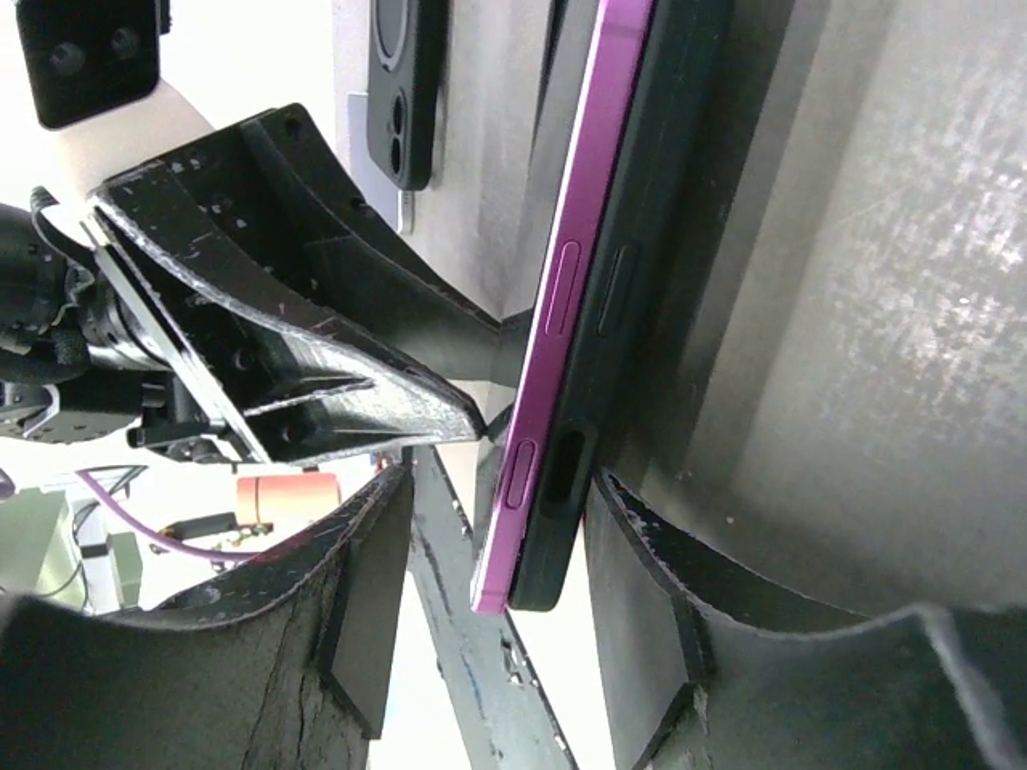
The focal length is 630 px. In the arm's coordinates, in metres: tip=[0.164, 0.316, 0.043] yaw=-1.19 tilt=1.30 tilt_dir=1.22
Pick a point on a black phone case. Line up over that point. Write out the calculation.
Black phone case: at (686, 31)
Where the gripper would land: (497, 475)
Error right in the picture ≈ 0.043 m
Error up in the picture ≈ 0.085 m
Picture right, in the arm's axes = (cos(yaw), sin(yaw)) = (cos(-1.19), sin(-1.19)) = (0.372, -0.928)
Picture up, in the arm's axes = (-sin(yaw), cos(yaw)) = (0.928, 0.372)
Move = error right × picture right + error up × picture up = 0.043 × (0.372, -0.928) + 0.085 × (0.928, 0.372) = (0.095, -0.008) m
New position = tip + move = (0.164, 0.316) + (0.095, -0.008) = (0.259, 0.308) m
Length of the move = √(0.095² + (-0.008)²) = 0.095 m
Already lined up (within 0.02 m)? 0.095 ≥ 0.02, so no
